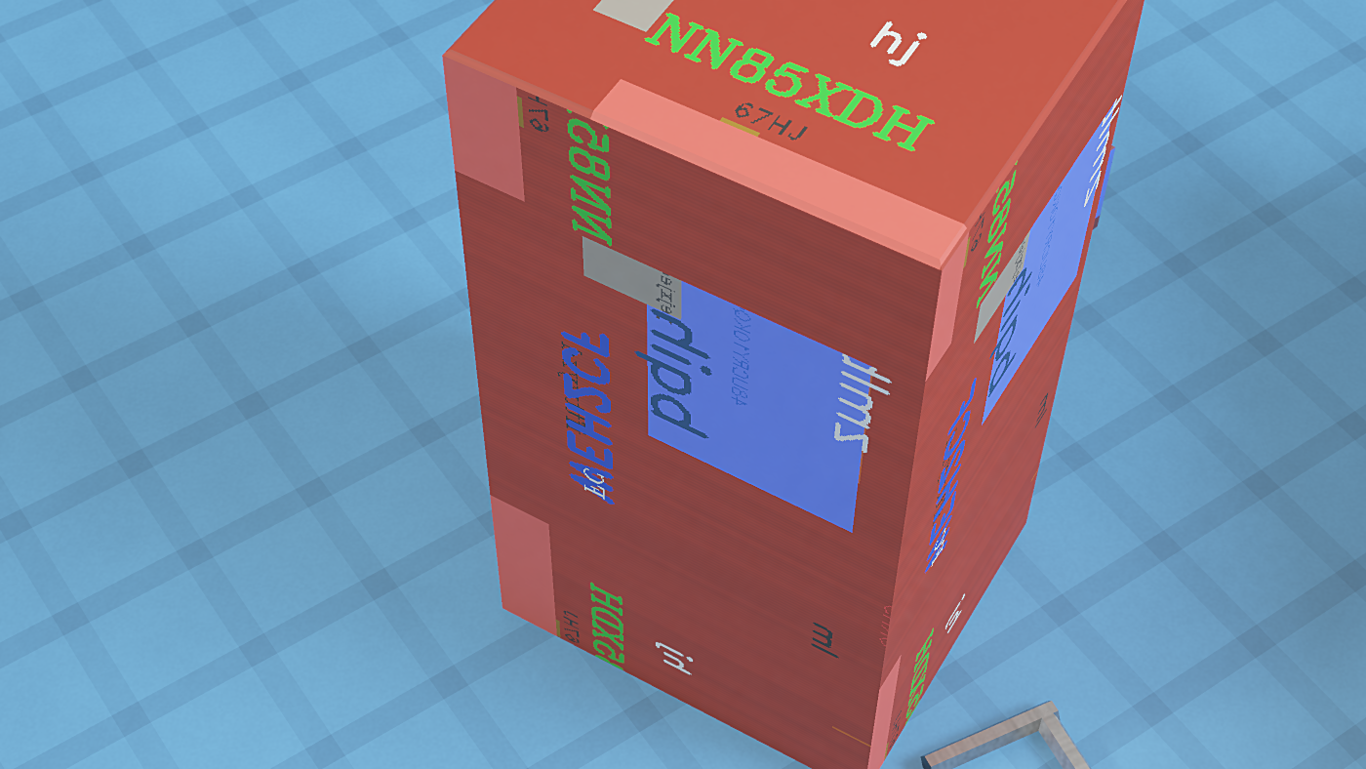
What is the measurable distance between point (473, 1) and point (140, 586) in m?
0.157

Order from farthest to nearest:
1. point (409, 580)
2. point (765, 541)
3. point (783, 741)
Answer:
point (409, 580), point (783, 741), point (765, 541)

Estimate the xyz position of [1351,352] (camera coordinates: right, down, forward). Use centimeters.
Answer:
(12.6, -0.6, 41.8)

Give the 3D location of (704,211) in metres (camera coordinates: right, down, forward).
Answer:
(0.003, -0.021, 0.273)

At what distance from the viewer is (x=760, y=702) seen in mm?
356

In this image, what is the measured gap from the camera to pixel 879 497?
0.297 meters

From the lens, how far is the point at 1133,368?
1.363 feet

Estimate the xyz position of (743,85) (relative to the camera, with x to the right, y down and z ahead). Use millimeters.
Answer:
(8, -37, 275)

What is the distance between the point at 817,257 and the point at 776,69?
1.02 inches

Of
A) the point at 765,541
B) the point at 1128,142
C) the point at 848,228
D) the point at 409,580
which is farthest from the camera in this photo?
the point at 1128,142

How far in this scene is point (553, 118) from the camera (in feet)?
0.905

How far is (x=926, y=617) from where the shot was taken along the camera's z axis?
343 mm

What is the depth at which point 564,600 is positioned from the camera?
0.367 m

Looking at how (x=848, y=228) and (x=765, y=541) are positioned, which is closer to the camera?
(x=848, y=228)

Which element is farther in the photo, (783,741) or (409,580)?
(409,580)

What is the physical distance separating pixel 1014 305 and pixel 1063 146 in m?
0.025

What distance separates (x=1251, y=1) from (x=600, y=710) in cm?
22.2

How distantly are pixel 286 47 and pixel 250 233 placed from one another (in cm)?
5.3

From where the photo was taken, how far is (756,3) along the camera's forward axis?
284 millimetres

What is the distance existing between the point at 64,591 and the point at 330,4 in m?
0.152

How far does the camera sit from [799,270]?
27.1cm

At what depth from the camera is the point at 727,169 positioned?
266mm
